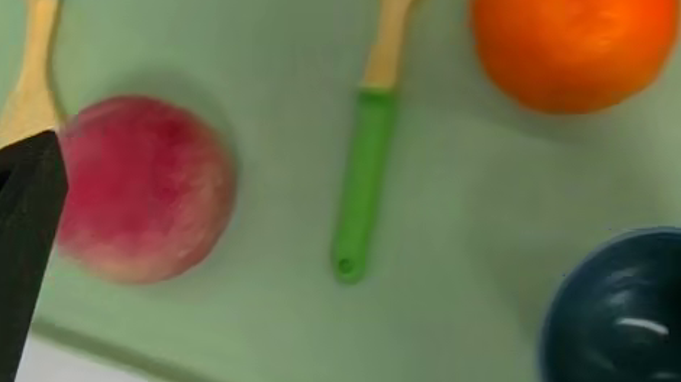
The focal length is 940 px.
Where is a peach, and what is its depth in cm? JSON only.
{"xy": [149, 168], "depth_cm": 34.0}
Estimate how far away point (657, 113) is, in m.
0.36
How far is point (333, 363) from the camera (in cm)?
37.9
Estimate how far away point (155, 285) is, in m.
0.40
